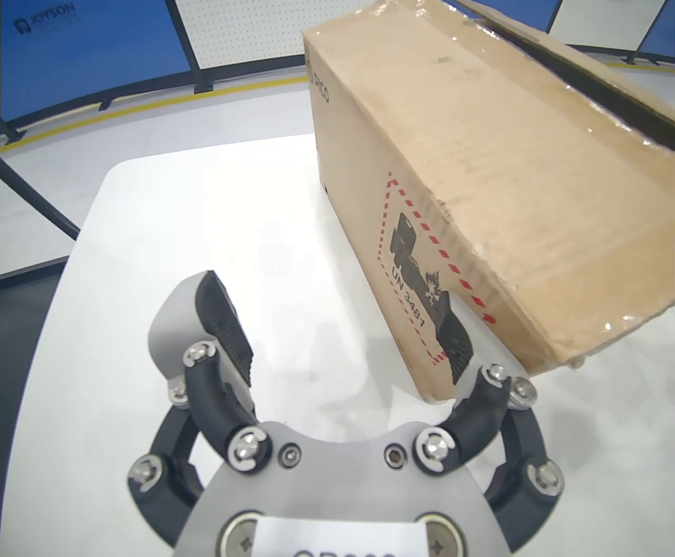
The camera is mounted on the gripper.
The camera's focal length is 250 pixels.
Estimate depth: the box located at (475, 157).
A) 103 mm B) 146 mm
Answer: A) 103 mm
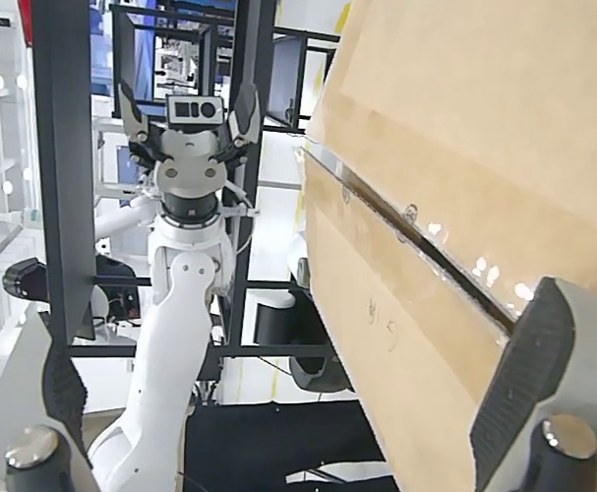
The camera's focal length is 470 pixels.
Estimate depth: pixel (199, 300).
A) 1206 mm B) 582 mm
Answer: B) 582 mm
